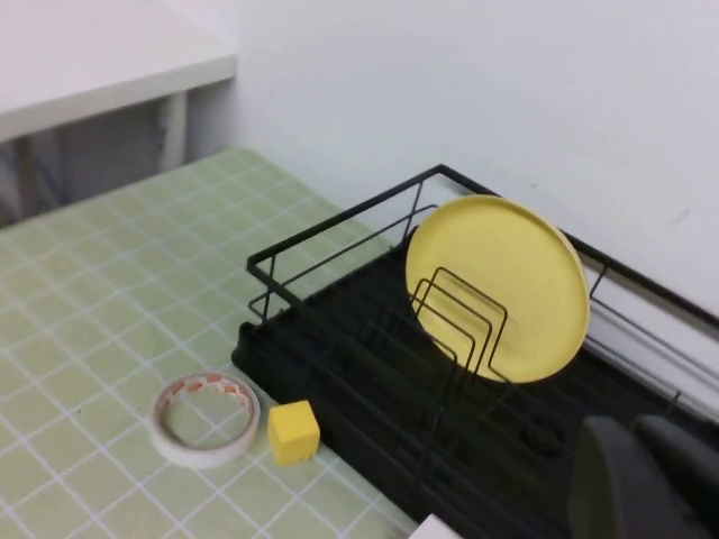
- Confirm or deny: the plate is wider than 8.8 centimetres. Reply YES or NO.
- YES
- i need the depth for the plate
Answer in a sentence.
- The picture puts the plate at a depth of 63.8 centimetres.
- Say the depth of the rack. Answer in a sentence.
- As far as I can tell, the rack is 64.0 centimetres from the camera.
